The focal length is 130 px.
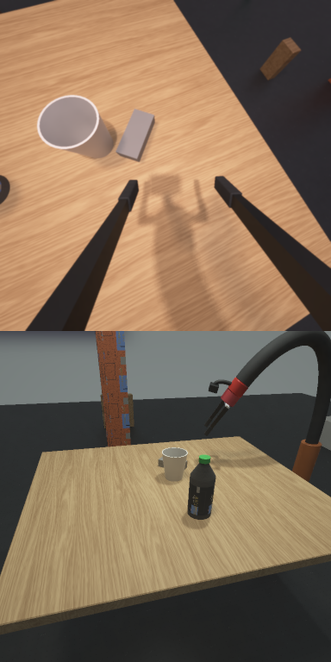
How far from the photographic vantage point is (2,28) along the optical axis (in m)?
0.352

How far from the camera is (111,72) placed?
332 mm

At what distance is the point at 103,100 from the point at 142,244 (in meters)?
0.339

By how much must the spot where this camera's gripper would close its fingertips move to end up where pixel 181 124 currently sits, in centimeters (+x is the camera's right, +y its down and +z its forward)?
(2.7, -11.9, 16.4)

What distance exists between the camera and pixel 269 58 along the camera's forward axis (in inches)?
43.31

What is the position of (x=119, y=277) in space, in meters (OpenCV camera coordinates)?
(-0.084, 0.206, 0.234)

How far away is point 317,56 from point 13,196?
2.367 meters

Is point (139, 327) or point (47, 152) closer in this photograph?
point (139, 327)

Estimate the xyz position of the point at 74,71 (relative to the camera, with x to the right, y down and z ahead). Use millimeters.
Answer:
(-236, -242, 329)

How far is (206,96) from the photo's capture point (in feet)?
1.067

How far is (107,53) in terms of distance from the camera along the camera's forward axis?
0.344 m

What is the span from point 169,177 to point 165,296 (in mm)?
217

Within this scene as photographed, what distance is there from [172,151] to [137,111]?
0.116 meters

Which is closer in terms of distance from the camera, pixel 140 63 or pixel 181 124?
pixel 181 124

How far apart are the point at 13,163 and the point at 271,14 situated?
2446 millimetres

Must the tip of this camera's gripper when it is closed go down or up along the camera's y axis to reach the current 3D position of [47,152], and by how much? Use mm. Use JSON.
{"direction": "up", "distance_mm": 50}

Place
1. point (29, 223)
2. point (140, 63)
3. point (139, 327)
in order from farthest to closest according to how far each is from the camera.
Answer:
point (140, 63), point (29, 223), point (139, 327)

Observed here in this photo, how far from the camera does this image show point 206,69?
0.343 m

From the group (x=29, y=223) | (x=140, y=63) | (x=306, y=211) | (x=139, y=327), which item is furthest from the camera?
(x=140, y=63)

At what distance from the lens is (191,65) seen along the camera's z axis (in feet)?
1.131

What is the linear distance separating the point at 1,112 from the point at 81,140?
0.720ft

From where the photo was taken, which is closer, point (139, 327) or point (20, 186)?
point (139, 327)

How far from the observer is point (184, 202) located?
0.876ft

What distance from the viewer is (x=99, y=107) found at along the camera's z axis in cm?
30.9

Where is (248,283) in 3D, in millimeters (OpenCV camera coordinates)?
(156, 220, 239)

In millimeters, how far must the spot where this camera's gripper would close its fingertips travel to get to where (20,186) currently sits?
337

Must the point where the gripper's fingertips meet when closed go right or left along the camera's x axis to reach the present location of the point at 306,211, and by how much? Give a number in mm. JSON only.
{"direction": "right", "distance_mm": 288}
